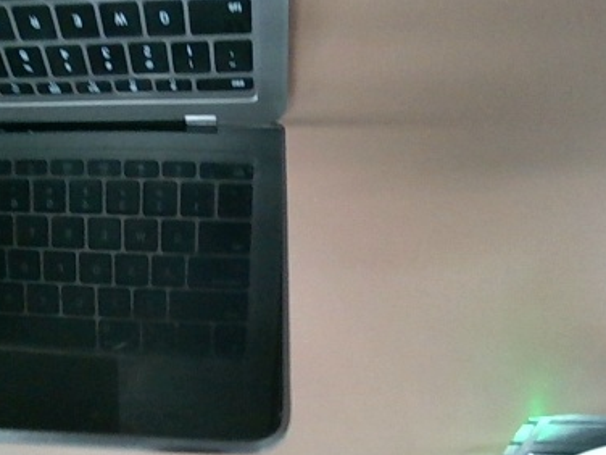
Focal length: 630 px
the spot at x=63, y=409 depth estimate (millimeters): 217
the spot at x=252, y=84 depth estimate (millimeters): 291
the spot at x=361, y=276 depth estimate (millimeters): 397
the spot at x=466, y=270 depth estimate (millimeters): 396
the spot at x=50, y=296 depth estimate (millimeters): 248
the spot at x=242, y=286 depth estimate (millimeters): 249
